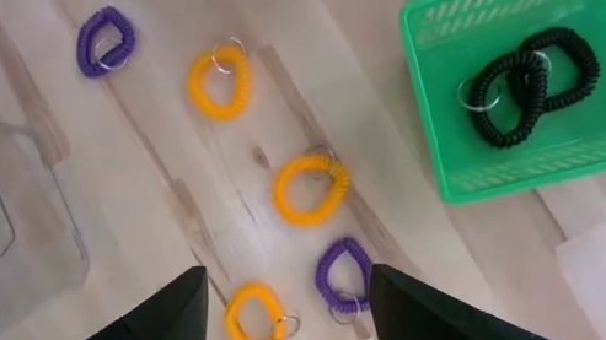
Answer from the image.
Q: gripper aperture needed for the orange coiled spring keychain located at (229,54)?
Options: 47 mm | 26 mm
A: 47 mm
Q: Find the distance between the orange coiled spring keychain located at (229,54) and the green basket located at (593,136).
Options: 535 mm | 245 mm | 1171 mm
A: 245 mm
